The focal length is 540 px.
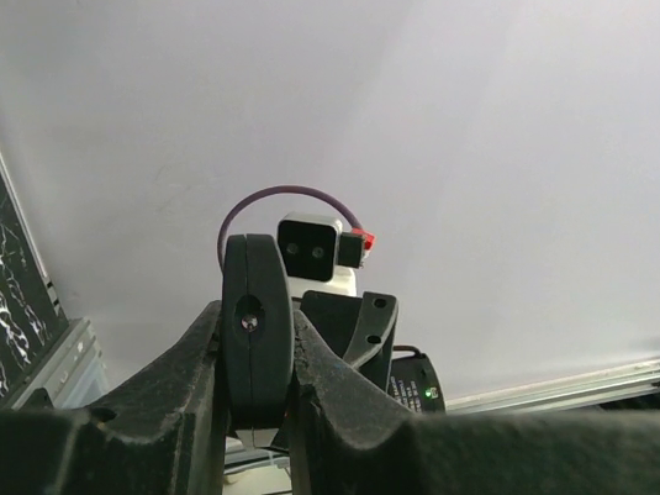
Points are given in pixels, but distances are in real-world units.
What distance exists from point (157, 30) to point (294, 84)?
0.197 metres

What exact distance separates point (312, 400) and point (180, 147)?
71.1cm

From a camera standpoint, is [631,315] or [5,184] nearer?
[5,184]

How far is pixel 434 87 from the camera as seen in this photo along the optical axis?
742mm

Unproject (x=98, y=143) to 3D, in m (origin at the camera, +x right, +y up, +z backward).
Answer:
(-0.331, 0.148, -0.727)

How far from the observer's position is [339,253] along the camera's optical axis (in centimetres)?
36.6

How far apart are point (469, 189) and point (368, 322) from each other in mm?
533

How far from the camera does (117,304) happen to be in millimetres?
817

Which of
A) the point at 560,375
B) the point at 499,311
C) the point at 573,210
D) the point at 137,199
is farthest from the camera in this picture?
the point at 560,375

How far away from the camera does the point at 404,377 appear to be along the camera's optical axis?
39.4 cm

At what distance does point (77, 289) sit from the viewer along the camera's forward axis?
31.57 inches

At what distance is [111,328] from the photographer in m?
0.832

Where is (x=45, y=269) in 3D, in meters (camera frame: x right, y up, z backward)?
(-0.419, -0.033, -0.739)

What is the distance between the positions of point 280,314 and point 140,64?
70.1 centimetres

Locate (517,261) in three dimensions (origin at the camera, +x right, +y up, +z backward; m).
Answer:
(0.281, -0.021, -0.850)

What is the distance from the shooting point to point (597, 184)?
81.3cm

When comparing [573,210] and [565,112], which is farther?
[573,210]

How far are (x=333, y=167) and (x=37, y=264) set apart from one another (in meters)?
0.442

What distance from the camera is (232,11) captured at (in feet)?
2.258

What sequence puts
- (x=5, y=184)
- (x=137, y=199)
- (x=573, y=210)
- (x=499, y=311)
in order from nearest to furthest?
(x=5, y=184)
(x=137, y=199)
(x=573, y=210)
(x=499, y=311)

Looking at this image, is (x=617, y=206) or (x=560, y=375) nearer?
(x=617, y=206)

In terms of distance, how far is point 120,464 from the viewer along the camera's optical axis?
4.3cm

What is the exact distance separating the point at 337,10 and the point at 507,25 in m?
0.222
